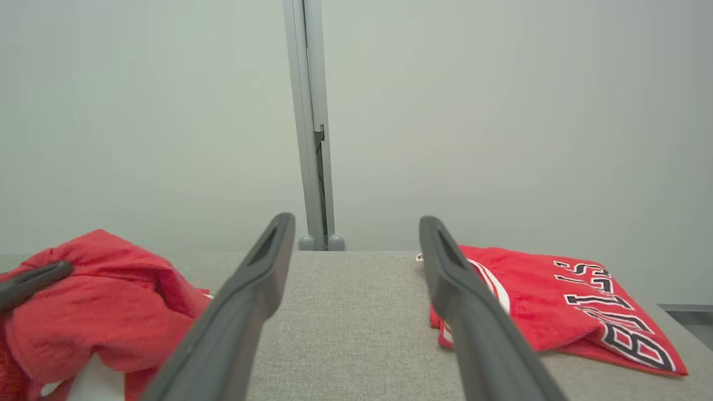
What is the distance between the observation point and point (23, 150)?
72.0 centimetres

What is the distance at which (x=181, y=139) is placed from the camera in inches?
26.84

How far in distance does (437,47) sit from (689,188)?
606mm

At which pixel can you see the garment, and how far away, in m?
[102,301], 0.187 m

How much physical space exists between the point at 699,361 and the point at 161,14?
896 mm

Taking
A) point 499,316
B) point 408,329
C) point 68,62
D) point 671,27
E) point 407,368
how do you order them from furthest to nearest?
point 68,62 → point 671,27 → point 408,329 → point 407,368 → point 499,316

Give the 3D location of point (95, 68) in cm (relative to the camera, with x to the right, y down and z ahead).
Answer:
(-53.7, -27.2, 64.1)

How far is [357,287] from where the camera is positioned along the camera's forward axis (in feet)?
1.172

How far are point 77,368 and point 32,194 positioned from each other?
87.6cm

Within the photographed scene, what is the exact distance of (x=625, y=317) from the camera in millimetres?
272

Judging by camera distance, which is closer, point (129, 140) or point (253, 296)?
point (253, 296)

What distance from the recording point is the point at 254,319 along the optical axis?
7.3 cm

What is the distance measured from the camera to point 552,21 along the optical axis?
54.8 centimetres

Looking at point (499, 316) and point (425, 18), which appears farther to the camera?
point (425, 18)

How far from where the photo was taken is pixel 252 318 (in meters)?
0.072

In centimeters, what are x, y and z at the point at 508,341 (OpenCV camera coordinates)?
(3.0, 2.8, 6.2)

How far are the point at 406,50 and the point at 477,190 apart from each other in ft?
1.042

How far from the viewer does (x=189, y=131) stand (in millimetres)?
675
